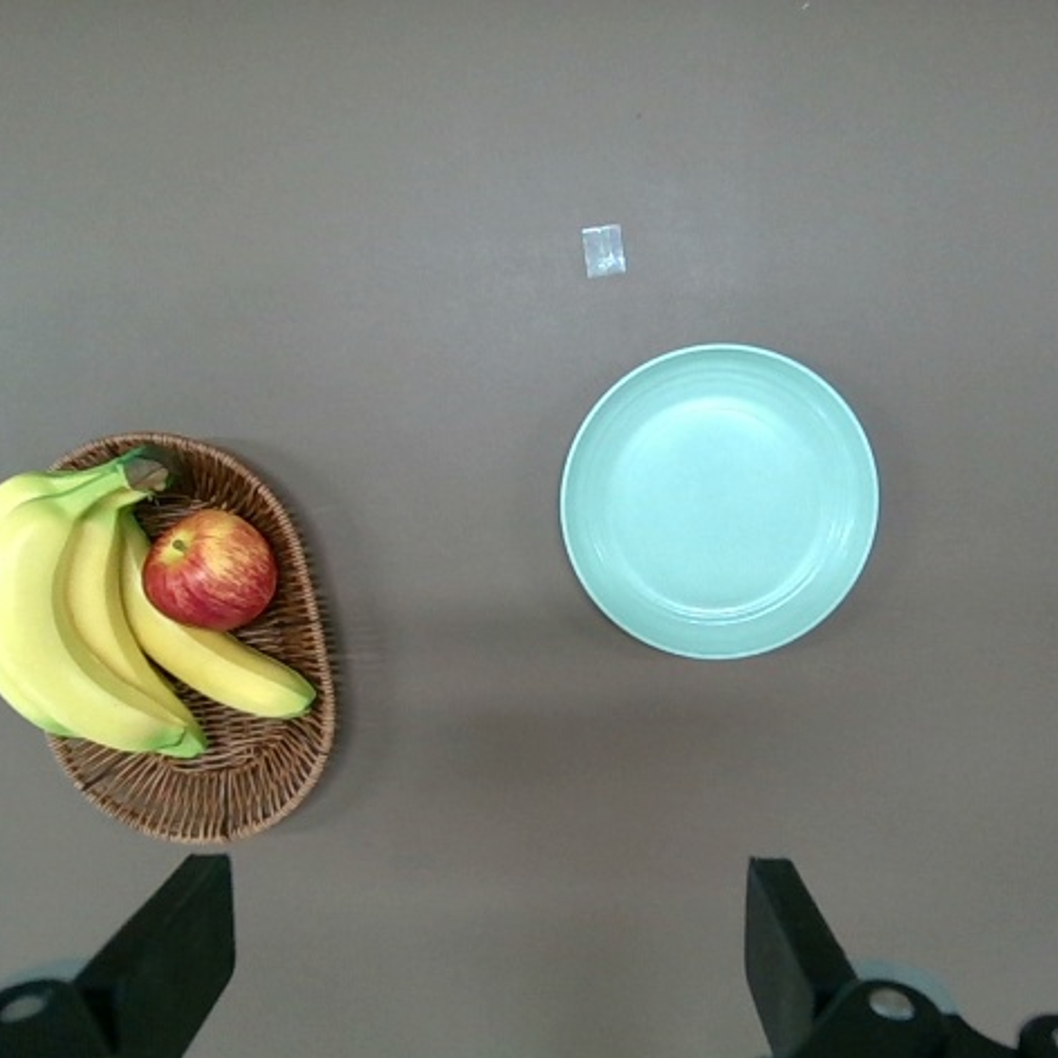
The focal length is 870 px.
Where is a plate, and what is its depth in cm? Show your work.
Position in the image: (722, 480)
Opposite edges: (561, 500), (877, 500)
Size in pixels = 877 − 561 = 316 px
Actual size ≈ 19.5 cm
Distance from the camera = focal length × actual size / size in pixels = 870 × 19.5 / 316 = 53.7 cm
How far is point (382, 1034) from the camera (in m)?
0.64
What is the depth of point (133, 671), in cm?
53.6
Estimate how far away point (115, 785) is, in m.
0.60
